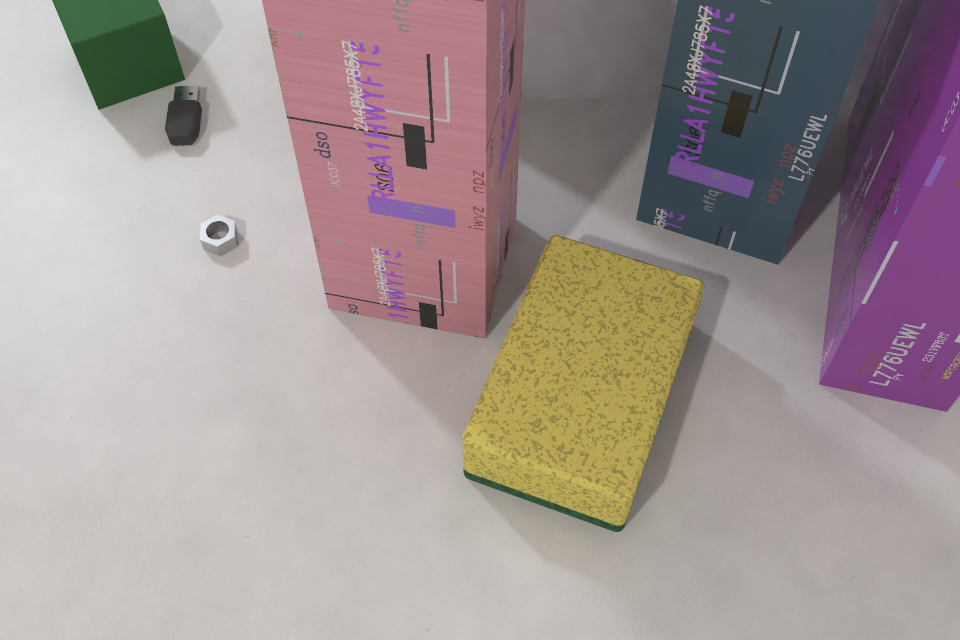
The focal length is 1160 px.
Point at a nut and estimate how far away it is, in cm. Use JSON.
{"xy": [216, 227], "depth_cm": 55.0}
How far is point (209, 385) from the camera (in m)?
0.510
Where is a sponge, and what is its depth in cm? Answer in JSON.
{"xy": [582, 382], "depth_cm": 46.8}
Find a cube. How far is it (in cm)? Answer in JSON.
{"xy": [120, 47], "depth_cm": 56.8}
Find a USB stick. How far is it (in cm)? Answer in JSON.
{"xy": [184, 116], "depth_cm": 57.7}
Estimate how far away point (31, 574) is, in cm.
46.5
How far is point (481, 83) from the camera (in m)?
0.380
